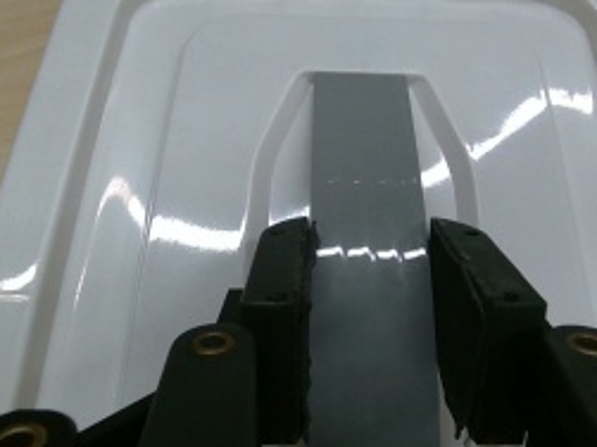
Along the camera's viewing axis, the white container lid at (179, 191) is 124 millimetres out.
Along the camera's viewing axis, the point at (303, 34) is 179 millimetres out.
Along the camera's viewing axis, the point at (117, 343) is 113 millimetres out.
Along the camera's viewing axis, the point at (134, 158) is 131 millimetres out.
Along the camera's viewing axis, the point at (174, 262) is 114 millimetres out.
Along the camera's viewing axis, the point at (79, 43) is 171 millimetres out.
